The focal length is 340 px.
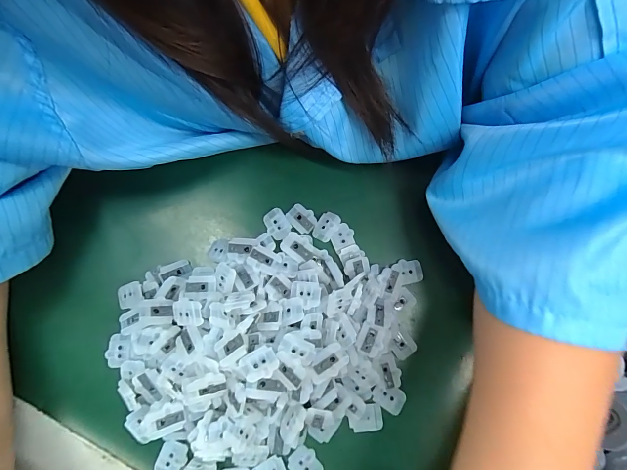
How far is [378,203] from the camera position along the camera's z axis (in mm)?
259

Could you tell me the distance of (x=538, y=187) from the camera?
0.551 feet

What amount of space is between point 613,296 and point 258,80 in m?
0.207

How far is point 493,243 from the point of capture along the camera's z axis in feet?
0.562

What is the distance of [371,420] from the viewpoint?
0.226 metres

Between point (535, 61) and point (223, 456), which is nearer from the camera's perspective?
point (535, 61)

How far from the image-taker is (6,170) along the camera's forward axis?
204 millimetres

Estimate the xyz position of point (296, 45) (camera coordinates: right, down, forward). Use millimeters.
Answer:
(-8, -97, 175)

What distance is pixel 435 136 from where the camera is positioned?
199 mm

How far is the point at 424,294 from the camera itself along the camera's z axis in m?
0.248

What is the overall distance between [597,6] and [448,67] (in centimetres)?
5.7

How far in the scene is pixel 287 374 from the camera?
0.663 feet

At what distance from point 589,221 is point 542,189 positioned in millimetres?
26

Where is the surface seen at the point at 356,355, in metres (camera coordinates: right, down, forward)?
(0.028, 0.076, 0.221)

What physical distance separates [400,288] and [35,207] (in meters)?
0.238

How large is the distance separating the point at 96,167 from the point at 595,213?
0.267m

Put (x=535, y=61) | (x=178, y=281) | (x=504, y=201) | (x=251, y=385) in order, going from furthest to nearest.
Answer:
(x=178, y=281) > (x=251, y=385) > (x=504, y=201) > (x=535, y=61)

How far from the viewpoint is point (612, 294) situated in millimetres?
147

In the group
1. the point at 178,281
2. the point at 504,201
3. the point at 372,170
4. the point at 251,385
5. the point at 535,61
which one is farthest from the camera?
the point at 372,170

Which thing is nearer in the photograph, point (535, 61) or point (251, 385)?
point (535, 61)

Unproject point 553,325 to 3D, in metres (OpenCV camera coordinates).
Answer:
(0.106, 0.040, 0.148)
